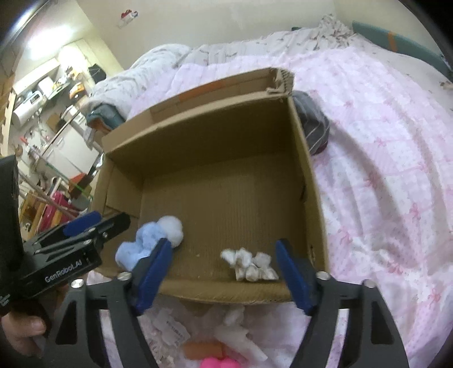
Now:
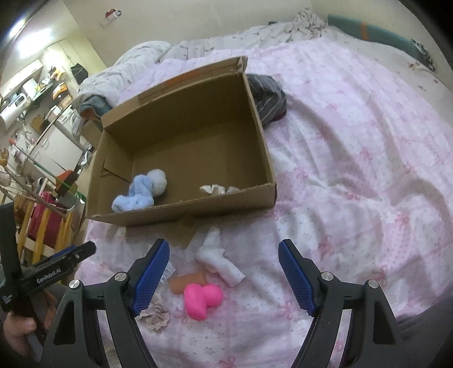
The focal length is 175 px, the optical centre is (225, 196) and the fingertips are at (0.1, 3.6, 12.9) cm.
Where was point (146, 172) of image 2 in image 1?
[157, 218]
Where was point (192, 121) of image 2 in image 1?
[216, 152]
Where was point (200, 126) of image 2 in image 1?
[226, 158]
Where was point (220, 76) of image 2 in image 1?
[256, 97]
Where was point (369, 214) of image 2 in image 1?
[408, 294]
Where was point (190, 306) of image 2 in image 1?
out of view
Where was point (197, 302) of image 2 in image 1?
out of view
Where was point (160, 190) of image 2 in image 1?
[174, 244]
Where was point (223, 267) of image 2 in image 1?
[245, 350]
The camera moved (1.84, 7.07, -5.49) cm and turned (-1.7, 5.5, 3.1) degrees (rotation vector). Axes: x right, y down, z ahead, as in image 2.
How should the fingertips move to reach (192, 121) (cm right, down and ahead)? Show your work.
Match in image 1: (216, 152)
Lens distortion: too large to triangulate
Depth ≈ 30.0 cm
Right of the camera ≈ -6.0 cm
Down from the camera ≈ -13.9 cm
From the fingertips = (right, down, depth) − fingertips = (-6.0, -13.9, 30.0) − (0.1, 3.6, 12.9) = (-6.1, -17.5, 17.1) cm
Would the fingertips close on that exact spot? no
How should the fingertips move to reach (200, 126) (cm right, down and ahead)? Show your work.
Match in image 1: (226, 158)
Lens distortion: too large to triangulate
Depth ≈ 31.4 cm
Right of the camera ≈ -4.7 cm
Down from the camera ≈ -13.4 cm
From the fingertips = (right, down, depth) − fingertips = (-4.7, -13.4, 31.4) − (0.1, 3.6, 12.9) = (-4.8, -17.0, 18.5) cm
Would the fingertips close on that exact spot? no
